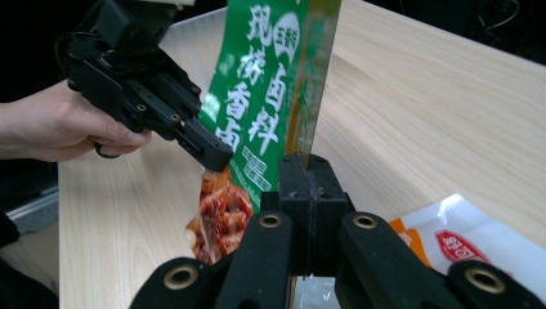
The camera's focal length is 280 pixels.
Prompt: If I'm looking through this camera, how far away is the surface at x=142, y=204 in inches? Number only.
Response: 11.5

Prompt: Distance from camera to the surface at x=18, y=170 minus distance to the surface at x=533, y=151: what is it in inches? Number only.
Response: 30.7

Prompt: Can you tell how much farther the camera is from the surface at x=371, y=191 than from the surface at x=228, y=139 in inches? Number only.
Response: 2.7

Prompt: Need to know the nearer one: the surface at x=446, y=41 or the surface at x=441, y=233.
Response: surface at x=441, y=233

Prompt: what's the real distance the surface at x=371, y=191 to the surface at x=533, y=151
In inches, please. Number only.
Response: 6.6

